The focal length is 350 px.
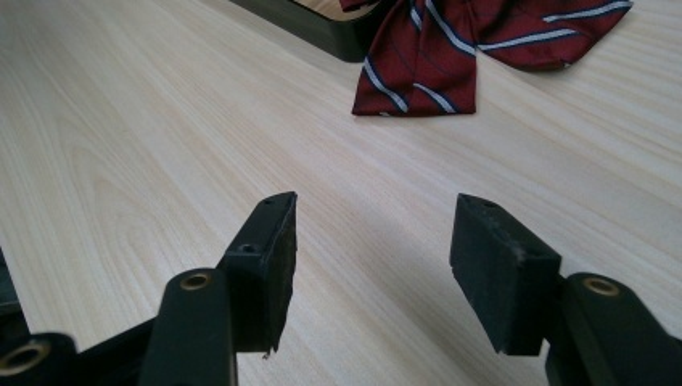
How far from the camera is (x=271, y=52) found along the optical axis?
9.24 inches

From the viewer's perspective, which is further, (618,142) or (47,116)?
(47,116)

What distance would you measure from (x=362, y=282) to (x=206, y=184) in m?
0.107

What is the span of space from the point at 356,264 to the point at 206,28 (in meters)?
0.218

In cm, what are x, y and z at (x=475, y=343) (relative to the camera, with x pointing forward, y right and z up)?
(13.4, 5.2, -5.8)

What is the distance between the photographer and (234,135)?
211mm

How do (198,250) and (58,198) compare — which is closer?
(198,250)

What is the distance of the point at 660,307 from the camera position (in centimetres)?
12.5

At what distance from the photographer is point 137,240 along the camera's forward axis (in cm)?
19.5

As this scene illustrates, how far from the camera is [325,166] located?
186 millimetres

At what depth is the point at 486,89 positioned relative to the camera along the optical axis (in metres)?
0.182

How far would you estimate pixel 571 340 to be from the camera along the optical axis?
6.1 centimetres

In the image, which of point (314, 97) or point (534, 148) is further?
point (314, 97)

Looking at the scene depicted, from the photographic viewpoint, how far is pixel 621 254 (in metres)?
0.134

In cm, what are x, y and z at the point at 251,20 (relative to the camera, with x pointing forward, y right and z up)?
(25.4, -6.5, 12.6)

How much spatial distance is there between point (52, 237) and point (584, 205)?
28.7 centimetres

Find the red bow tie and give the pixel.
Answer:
(451, 49)

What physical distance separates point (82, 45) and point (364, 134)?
27.7 cm
